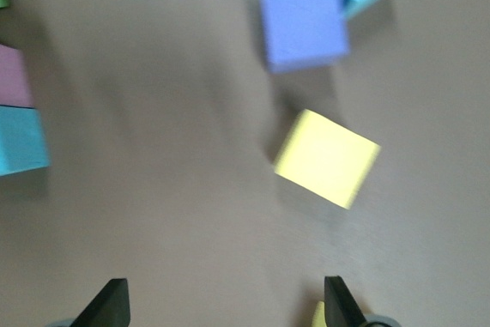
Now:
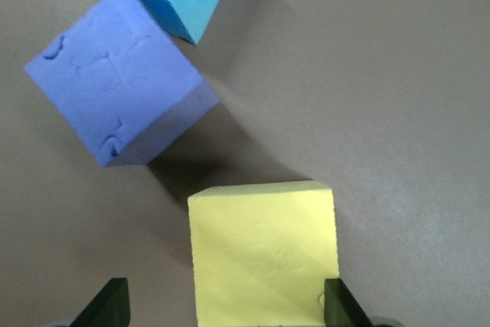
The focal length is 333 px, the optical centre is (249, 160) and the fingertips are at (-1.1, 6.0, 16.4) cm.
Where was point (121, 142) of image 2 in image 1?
[284, 56]
